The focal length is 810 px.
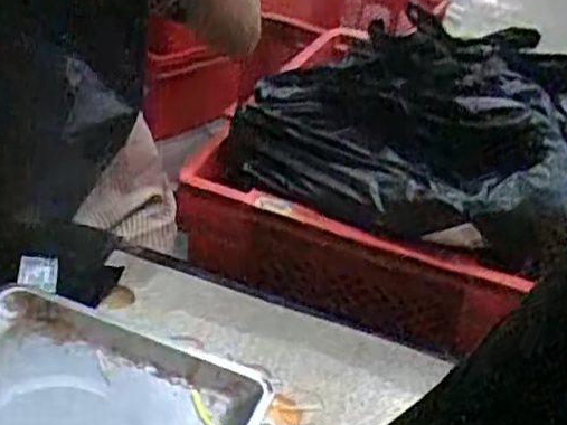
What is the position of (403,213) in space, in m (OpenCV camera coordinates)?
(0.119, 0.001, 0.826)

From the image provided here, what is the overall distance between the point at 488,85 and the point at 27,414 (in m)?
0.59

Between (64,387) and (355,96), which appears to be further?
(355,96)

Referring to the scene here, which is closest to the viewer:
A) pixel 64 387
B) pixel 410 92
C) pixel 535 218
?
pixel 64 387

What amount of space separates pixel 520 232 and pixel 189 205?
1.103ft

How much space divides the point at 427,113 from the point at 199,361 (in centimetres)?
39.5

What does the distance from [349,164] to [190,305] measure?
225mm

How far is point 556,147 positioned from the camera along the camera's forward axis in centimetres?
84.4

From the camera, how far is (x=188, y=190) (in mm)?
870

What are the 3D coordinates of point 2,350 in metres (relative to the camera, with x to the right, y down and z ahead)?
(-0.217, 0.107, 0.616)

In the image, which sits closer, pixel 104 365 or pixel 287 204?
pixel 104 365

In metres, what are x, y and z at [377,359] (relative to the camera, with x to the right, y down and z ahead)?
(0.091, 0.144, 0.804)

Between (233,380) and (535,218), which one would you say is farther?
(535,218)

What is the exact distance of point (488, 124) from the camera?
857 millimetres

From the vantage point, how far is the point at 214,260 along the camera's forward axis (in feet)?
2.97

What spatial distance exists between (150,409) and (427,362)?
307mm

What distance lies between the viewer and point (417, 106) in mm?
884

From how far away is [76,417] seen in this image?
579 millimetres

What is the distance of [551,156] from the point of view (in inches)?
32.80

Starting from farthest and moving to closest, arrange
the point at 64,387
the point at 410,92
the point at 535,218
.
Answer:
the point at 410,92, the point at 535,218, the point at 64,387

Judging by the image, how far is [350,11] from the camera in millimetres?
2091

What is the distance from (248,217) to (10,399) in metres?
0.36

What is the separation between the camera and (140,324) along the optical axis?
82.3 cm
